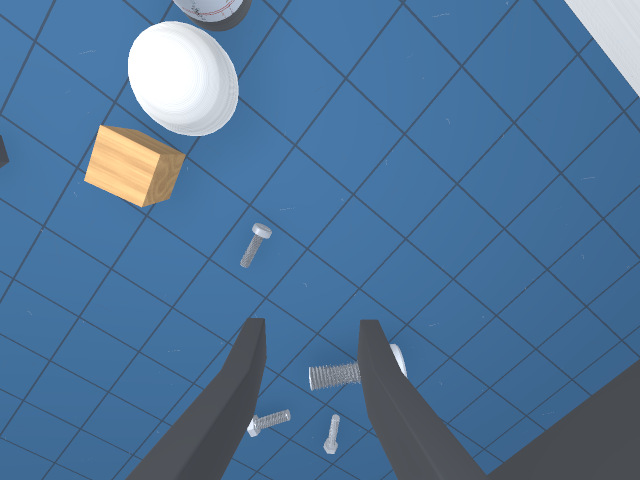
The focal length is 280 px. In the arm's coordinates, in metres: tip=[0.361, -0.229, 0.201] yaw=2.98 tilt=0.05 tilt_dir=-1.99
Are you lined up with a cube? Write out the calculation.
Cube: at (133, 165)
Going straight down, the gripper lands at: (312, 253)
Error right in the picture ≈ -0.115 m
Error up in the picture ≈ 0.070 m
Picture right, in the arm's axes = (cos(yaw), sin(yaw)) = (cos(2.98), sin(2.98)) = (-0.987, 0.161)
Picture up, in the arm's axes = (-sin(yaw), cos(yaw)) = (-0.161, -0.987)
Move = error right × picture right + error up × picture up = -0.115 × (-0.987, 0.161) + 0.070 × (-0.161, -0.987) = (0.102, -0.088) m
Goal = tip + move = (0.361, -0.229) + (0.102, -0.088) = (0.463, -0.317) m
Length of the move = √(0.102² + (-0.088)²) = 0.135 m
Lined up (within 0.02 m)? 0.135 ≥ 0.02, so no
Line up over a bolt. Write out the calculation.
Bolt: at (254, 245)
Going straight down, the gripper lands at: (312, 253)
Error right in the picture ≈ -0.046 m
Error up in the picture ≈ 0.010 m
Picture right, in the arm's axes = (cos(yaw), sin(yaw)) = (cos(2.98), sin(2.98)) = (-0.987, 0.161)
Picture up, in the arm's axes = (-sin(yaw), cos(yaw)) = (-0.161, -0.987)
Move = error right × picture right + error up × picture up = -0.046 × (-0.987, 0.161) + 0.010 × (-0.161, -0.987) = (0.044, -0.017) m
Goal = tip + move = (0.361, -0.229) + (0.044, -0.017) = (0.405, -0.246) m
Length of the move = √(0.044² + (-0.017)²) = 0.047 m
Lined up to begin with (within 0.02 m)? 0.047 ≥ 0.02, so no
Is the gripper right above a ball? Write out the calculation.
Ball: at (183, 78)
Going straight down, the gripper lands at: (312, 253)
Error right in the picture ≈ -0.070 m
Error up in the picture ≈ 0.116 m
Picture right, in the arm's axes = (cos(yaw), sin(yaw)) = (cos(2.98), sin(2.98)) = (-0.987, 0.161)
Picture up, in the arm's axes = (-sin(yaw), cos(yaw)) = (-0.161, -0.987)
Move = error right × picture right + error up × picture up = -0.070 × (-0.987, 0.161) + 0.116 × (-0.161, -0.987) = (0.050, -0.126) m
Goal = tip + move = (0.361, -0.229) + (0.050, -0.126) = (0.411, -0.355) m
Length of the move = √(0.050² + (-0.126)²) = 0.136 m
Lined up (within 0.02 m)? 0.136 ≥ 0.02, so no
